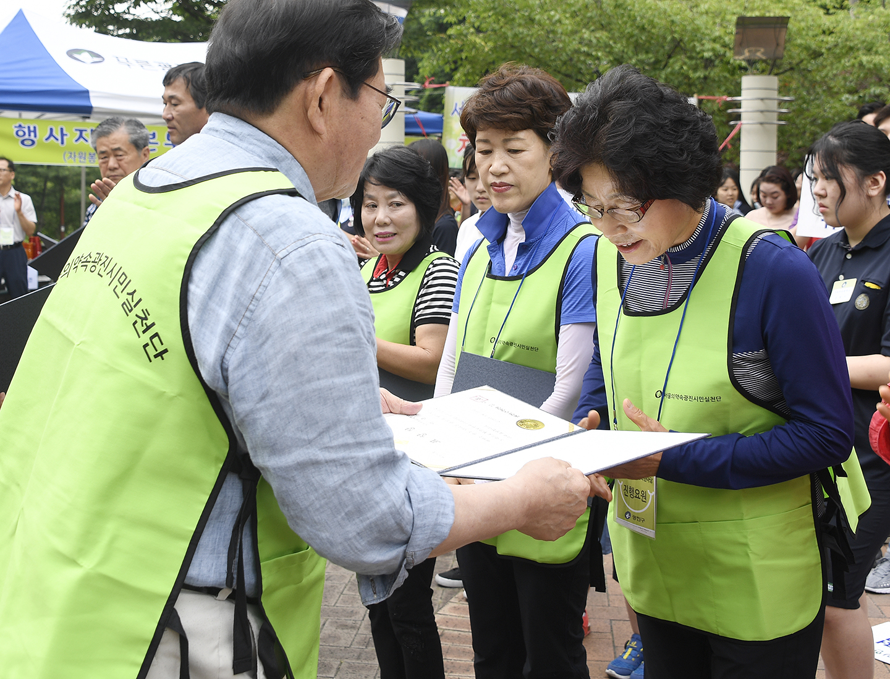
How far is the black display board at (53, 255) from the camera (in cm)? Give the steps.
Endpoints: (29, 264), (83, 227)
Real span ≈ 26.2 cm
Span in the image = √((83 − 29)² + (264 − 227)²) = 65 px
Focal length ≈ 760 px
Distance from the camera = focal length × real span ÷ span in the image = 760 × 26.2 ÷ 65 = 306.3 cm
